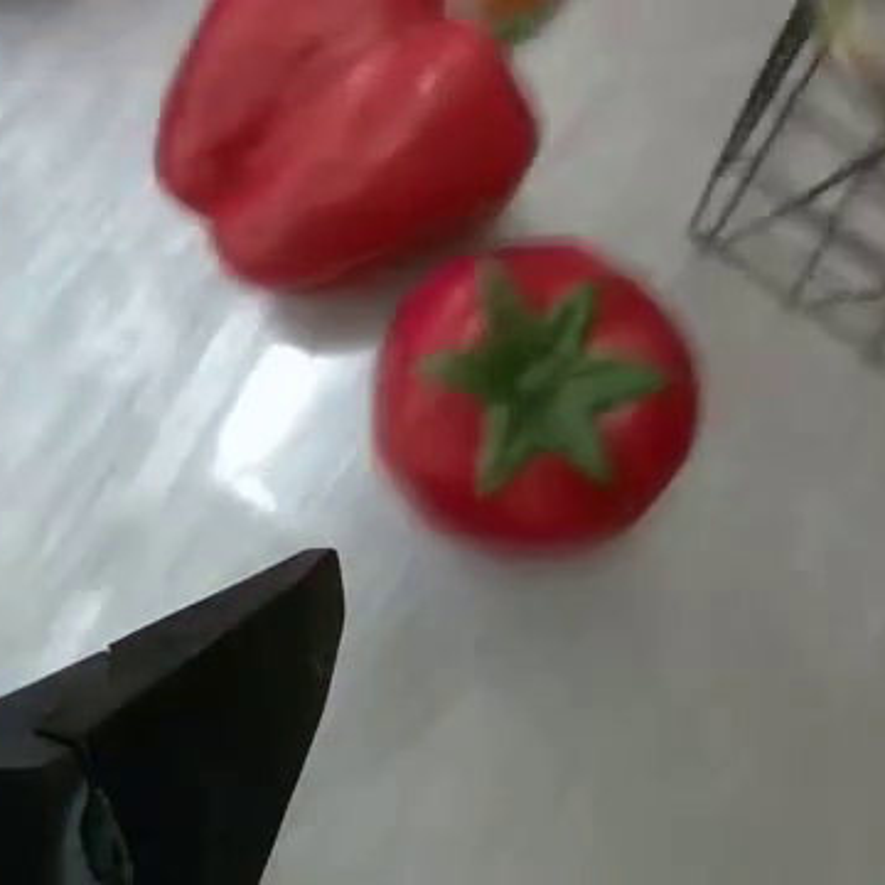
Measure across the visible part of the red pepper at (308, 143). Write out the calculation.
Actual span ~ 7.4 cm
Opposite edges: (158, 143), (534, 143)
Span in the image = 534 - 158 = 376 px
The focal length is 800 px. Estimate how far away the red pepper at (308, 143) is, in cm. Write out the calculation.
Distance = focal length * actual span / span in the image = 800 * 7.4 / 376 = 15.7 cm
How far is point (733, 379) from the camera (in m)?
0.221
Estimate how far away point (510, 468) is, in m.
0.148
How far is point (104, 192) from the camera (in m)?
0.196
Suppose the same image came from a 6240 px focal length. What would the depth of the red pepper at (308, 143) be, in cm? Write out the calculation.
Distance = focal length * actual span / span in the image = 6240 * 7.4 / 376 = 122.8 cm
